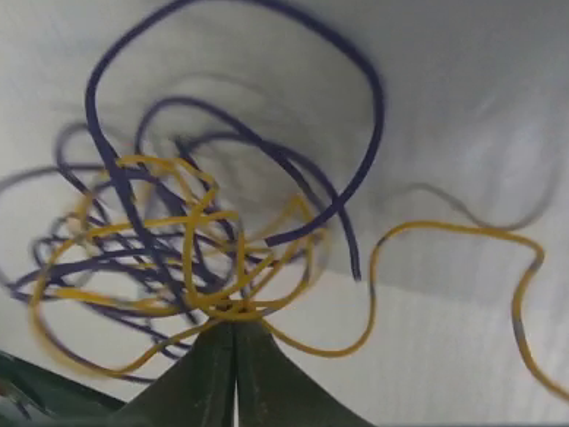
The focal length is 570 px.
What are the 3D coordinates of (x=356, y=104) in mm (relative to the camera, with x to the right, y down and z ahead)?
(13, -20, 109)

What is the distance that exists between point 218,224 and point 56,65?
0.056 m

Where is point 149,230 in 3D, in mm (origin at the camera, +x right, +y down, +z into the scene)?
(-40, 5, 165)

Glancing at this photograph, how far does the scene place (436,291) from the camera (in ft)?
0.475

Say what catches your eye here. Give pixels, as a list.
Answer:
- cables (180, 240)

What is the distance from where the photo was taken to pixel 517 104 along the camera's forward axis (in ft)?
0.317

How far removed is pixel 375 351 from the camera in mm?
183

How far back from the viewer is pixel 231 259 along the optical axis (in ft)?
0.525

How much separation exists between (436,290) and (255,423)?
8.1 centimetres

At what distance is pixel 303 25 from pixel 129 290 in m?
0.151

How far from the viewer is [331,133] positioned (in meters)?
0.117

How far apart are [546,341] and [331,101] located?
0.083 meters

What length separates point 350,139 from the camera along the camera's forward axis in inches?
4.59

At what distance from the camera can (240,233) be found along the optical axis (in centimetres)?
15.1

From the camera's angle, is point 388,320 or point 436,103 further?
point 388,320

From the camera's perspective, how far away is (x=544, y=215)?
0.112m

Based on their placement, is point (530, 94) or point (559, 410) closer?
point (530, 94)

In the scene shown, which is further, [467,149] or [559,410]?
[559,410]
